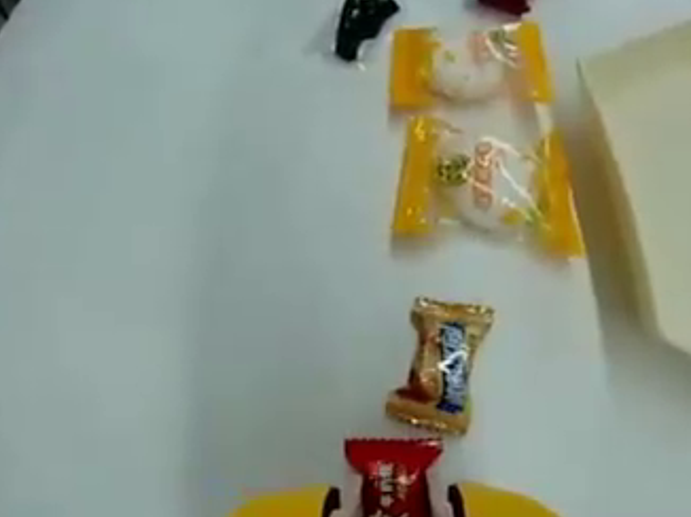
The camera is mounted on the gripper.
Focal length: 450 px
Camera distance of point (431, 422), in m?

I'd say 0.135 m.

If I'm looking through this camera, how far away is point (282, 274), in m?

About 0.161 m.

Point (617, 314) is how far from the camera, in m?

Depth: 0.146 m.

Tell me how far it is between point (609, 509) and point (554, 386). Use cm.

I'd say 5.2 cm.

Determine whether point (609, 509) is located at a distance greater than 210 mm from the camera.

No

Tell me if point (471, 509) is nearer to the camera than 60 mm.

No

